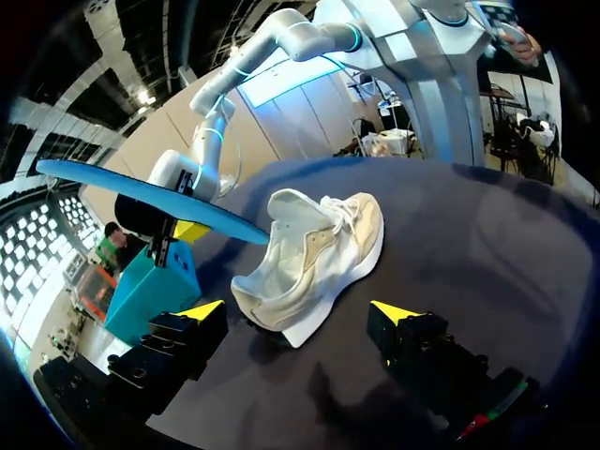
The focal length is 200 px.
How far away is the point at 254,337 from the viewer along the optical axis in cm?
28.5

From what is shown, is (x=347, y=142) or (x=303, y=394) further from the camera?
(x=347, y=142)

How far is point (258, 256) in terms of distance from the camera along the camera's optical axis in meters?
0.46

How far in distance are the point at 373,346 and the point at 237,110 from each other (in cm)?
235.7

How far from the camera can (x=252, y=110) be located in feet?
6.35

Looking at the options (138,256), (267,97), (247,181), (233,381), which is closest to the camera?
(233,381)

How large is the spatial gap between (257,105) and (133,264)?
1854 mm

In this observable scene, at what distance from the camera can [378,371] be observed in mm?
169

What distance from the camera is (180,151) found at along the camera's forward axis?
6.012 feet

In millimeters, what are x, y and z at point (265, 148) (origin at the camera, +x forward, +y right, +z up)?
(2181, -384, 957)

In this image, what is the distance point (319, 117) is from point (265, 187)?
210.4cm

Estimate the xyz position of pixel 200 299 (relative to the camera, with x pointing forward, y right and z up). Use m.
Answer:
(0.428, -0.244, -0.173)

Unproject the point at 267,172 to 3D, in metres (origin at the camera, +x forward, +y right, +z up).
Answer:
(0.985, -0.158, 0.292)

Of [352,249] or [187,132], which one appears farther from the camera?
[187,132]

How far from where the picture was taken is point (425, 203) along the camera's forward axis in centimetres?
32.6

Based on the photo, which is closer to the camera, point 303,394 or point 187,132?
point 303,394

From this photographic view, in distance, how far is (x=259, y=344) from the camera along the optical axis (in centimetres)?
27.0

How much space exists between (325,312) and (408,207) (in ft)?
0.83

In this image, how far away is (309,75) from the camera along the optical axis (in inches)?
61.21

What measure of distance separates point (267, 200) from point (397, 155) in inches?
81.55

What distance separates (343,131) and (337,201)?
2.80 meters

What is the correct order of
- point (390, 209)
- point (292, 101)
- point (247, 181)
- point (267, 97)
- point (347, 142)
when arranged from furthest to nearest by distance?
point (347, 142) → point (292, 101) → point (267, 97) → point (247, 181) → point (390, 209)

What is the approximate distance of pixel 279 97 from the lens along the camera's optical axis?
205.3cm
